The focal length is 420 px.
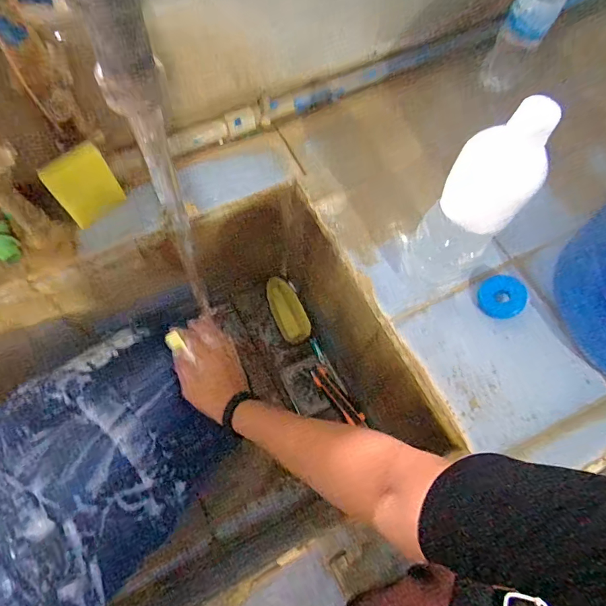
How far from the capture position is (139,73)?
197 mm

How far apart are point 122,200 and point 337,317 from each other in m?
0.375

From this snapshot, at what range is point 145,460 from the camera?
442mm

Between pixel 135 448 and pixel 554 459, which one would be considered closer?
pixel 135 448

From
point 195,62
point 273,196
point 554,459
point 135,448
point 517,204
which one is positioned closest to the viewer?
point 517,204

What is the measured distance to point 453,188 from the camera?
408 mm

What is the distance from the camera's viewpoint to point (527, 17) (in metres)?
0.607

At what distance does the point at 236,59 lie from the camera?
56.6 cm

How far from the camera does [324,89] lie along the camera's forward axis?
0.648 meters

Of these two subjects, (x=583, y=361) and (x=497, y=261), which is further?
(x=497, y=261)

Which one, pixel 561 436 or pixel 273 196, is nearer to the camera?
pixel 561 436

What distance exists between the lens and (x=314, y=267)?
0.709m

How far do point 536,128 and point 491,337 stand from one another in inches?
10.95

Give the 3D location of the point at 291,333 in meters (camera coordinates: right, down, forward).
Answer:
(-0.022, 0.057, 0.770)

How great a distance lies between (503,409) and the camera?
0.506 m

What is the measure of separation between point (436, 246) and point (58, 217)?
472 mm

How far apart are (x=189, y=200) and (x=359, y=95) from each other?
1.055ft

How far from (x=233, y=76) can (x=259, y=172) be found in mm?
130

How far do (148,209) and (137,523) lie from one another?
1.317 ft

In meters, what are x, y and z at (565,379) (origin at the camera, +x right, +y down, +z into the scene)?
(0.322, 0.094, 0.523)

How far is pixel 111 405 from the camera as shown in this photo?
17.61 inches

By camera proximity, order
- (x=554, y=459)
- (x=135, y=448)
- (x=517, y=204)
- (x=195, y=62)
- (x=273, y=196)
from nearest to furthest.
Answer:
1. (x=517, y=204)
2. (x=135, y=448)
3. (x=554, y=459)
4. (x=195, y=62)
5. (x=273, y=196)

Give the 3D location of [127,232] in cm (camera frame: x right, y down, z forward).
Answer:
(-24.7, -9.9, 58.4)
